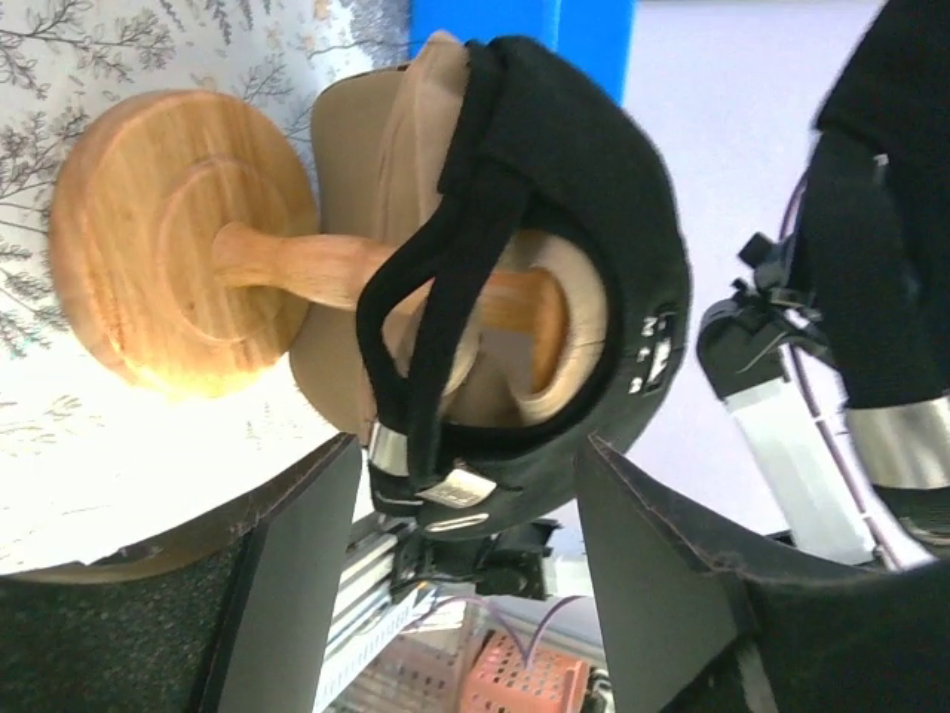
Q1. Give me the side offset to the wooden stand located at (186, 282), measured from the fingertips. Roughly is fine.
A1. left: 13 cm

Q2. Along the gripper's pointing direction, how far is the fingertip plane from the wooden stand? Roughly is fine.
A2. 12 cm

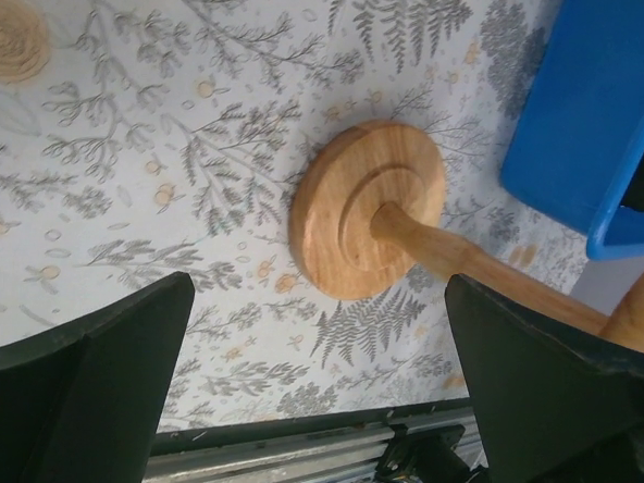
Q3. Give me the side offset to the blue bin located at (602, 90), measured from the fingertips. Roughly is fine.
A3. right: 25 cm

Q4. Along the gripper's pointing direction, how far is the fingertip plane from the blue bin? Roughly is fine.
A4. 25 cm

